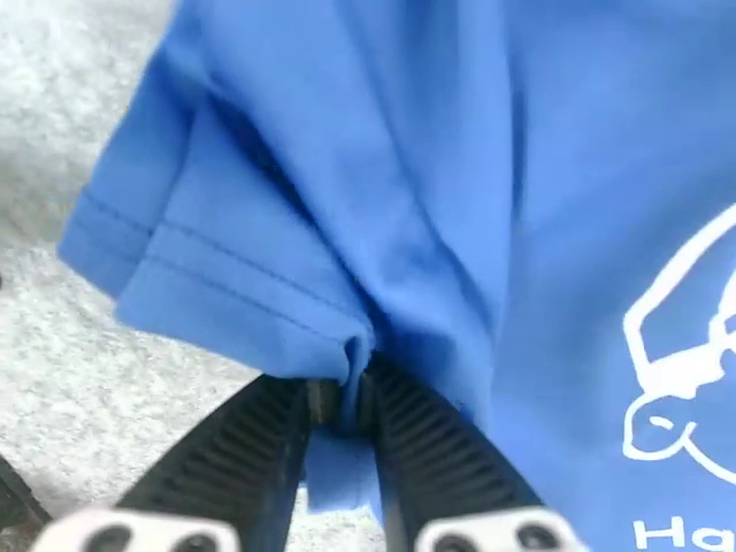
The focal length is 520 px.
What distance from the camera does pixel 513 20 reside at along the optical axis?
105mm

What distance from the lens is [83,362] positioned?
17.7 centimetres

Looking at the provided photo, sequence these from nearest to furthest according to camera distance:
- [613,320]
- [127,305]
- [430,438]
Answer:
1. [430,438]
2. [127,305]
3. [613,320]

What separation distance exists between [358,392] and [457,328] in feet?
0.095

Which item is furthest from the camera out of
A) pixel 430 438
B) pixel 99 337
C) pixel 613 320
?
pixel 99 337

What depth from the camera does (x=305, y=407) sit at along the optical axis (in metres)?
0.113

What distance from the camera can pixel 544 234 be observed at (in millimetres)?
131

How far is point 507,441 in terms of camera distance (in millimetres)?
170

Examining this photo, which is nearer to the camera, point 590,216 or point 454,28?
point 454,28

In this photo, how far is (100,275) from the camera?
123mm

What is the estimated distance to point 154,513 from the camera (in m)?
0.077

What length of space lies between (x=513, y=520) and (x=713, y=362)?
0.104m

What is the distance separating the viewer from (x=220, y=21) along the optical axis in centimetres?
10.5

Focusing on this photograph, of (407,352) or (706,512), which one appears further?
(706,512)

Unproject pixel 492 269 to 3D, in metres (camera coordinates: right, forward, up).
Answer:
(0.029, 0.132, 0.002)

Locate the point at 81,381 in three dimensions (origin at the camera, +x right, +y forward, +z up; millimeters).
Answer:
(-104, 182, -37)

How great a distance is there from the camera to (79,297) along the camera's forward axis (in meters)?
0.162

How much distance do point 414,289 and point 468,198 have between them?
25 millimetres

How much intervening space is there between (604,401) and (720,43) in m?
0.100

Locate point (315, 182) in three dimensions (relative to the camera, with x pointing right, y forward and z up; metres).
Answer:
(-0.014, 0.117, 0.021)

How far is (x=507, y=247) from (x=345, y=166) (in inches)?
1.78

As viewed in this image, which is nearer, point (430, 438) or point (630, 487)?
point (430, 438)

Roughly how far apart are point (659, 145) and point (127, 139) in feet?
0.394
